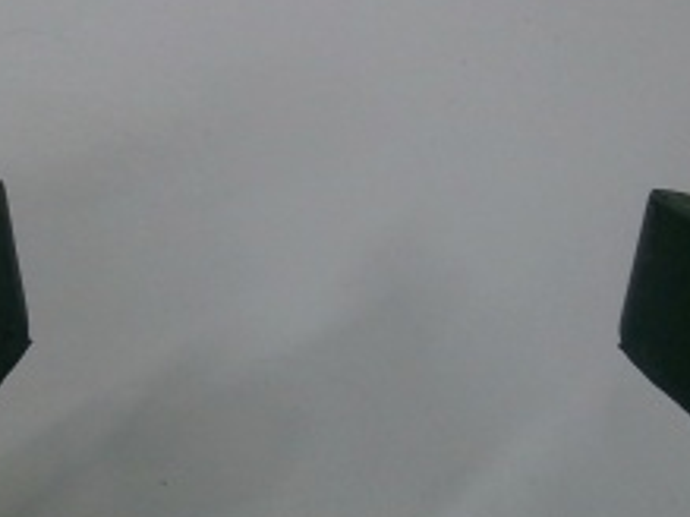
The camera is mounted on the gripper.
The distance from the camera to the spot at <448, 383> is 15.1 centimetres.
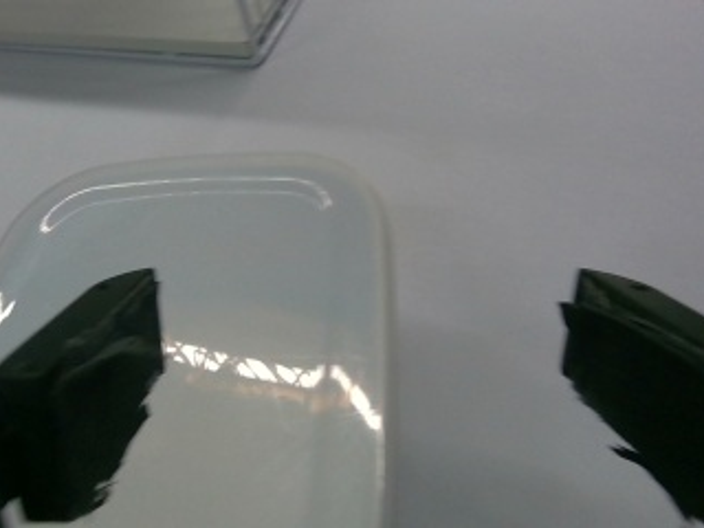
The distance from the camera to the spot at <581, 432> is 15.3 centimetres.
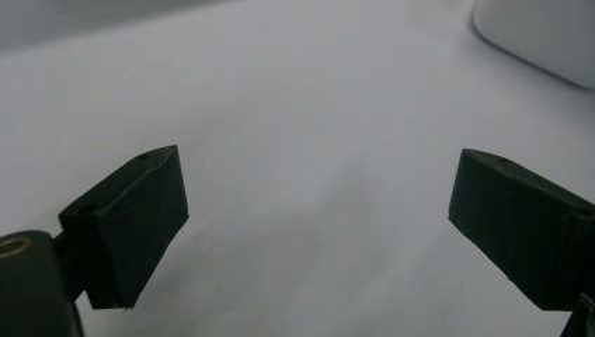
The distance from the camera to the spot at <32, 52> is 15.1 centimetres.
